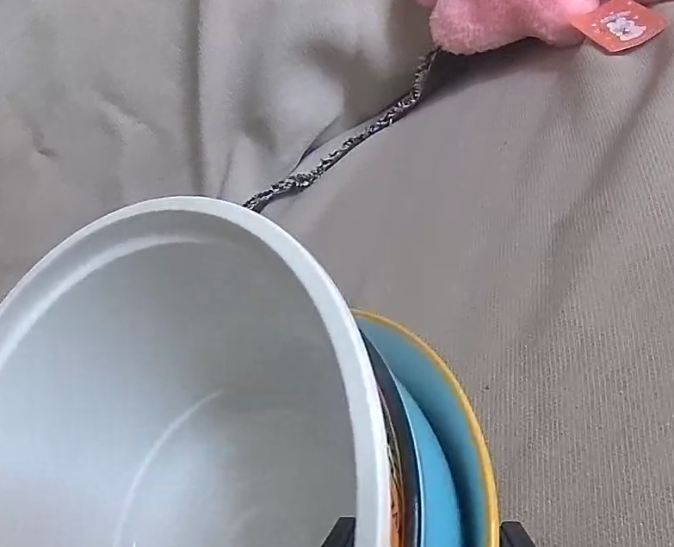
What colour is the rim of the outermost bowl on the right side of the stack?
The rim is yellow-orange.
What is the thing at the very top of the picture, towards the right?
A fuzzy plush item with a tag
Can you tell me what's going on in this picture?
A gripper's dark tips show at the bottom edge near some nested bowls on a wrinkled fabric surface, with a cord and a soft plush item beyond them.
Does the surface at (582, 116) or the surface at (616, 441) sit farther from the camera?
The surface at (582, 116)
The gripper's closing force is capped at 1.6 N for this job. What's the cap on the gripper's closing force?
The closing force is capped at 1.6 N.
